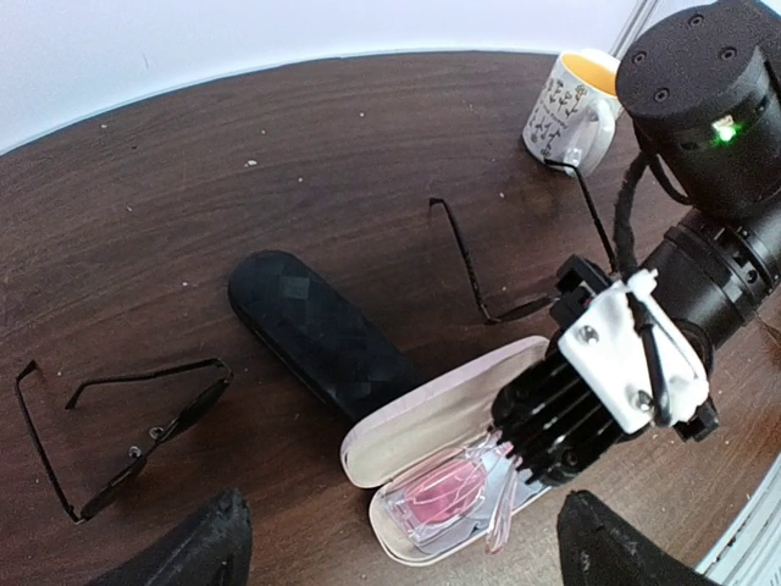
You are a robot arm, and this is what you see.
the pink case at pixel [446, 412] distance to camera (inches): 9.8
the black case at pixel [313, 329] distance to camera (inches): 10.3
side offset the black case at pixel [313, 329] (inches; use signs: + is right): -2.4
L/R offset to the pink case at pixel [446, 412] (inches; use signs: + is right): 1.0
